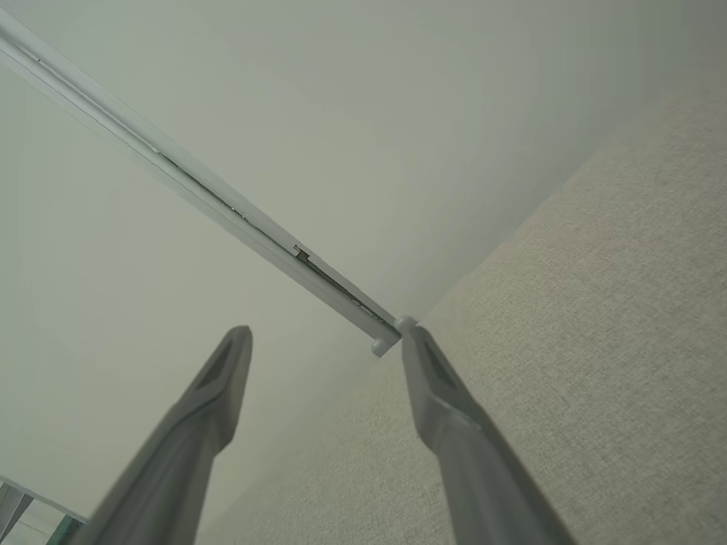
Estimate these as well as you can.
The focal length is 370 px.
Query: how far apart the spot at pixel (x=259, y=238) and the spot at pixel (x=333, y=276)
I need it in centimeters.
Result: 16.3 cm
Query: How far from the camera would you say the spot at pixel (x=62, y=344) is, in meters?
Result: 0.749 m
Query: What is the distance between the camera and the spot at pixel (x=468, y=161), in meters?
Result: 0.687 m
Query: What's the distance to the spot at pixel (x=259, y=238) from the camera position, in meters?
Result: 0.712 m
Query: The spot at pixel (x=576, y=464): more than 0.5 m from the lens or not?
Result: no
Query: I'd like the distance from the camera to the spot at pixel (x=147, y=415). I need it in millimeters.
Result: 825 mm
